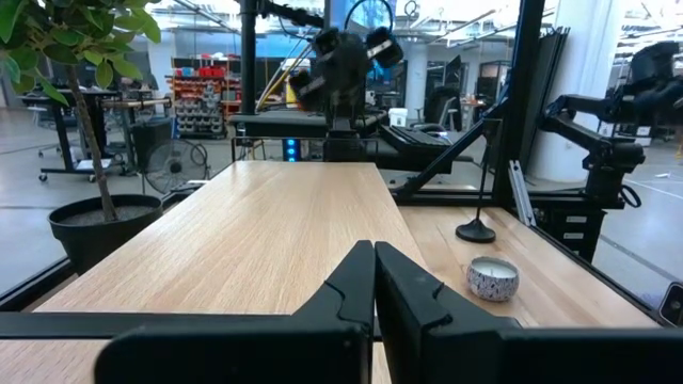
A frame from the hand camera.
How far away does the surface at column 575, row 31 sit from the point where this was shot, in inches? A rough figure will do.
128in.
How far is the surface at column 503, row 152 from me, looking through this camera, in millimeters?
758mm.
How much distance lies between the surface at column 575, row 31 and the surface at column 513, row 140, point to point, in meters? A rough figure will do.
3.43m.
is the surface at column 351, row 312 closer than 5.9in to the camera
Yes.
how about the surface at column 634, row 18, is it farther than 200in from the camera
No.
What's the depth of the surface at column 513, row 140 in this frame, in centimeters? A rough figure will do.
74cm.
